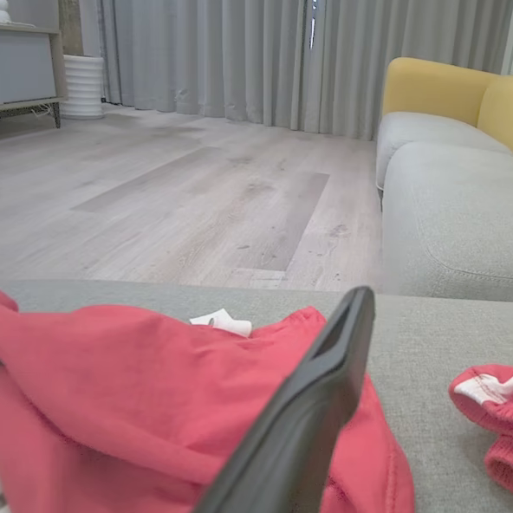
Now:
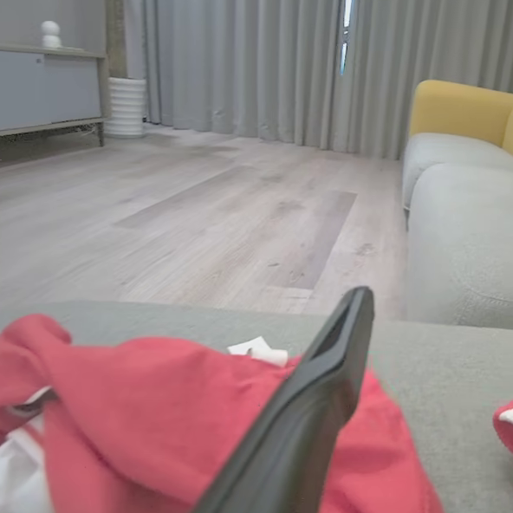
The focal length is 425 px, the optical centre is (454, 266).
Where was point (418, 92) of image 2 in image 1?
[391, 70]
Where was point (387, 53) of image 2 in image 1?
[358, 29]
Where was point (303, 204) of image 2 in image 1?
[274, 186]
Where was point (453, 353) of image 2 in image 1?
[423, 322]
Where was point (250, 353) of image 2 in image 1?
[211, 323]
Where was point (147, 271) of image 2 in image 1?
[111, 255]
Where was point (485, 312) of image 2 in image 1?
[458, 286]
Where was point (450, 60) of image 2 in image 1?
[422, 37]
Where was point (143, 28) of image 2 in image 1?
[98, 2]
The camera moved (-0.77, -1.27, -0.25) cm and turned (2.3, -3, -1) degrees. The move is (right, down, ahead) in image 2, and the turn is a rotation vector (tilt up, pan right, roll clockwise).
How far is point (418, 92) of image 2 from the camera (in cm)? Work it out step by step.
Match in image 1: (391, 70)
Lens distortion: small
Without the rotation = (391, 70) rotated by (-2.3, 3, 1) degrees = (418, 91)
Disparity in y = 91 - 92 = -1 px, too small to triangulate
Depth by eye ~ 264.6 cm
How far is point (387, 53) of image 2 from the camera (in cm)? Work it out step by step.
Match in image 1: (358, 29)
Lens distortion: small
Without the rotation = (358, 29) rotated by (-2.3, 3, 1) degrees = (387, 52)
Disparity in y = 52 - 53 = -1 px, too small to triangulate
Depth by eye ~ 323.6 cm
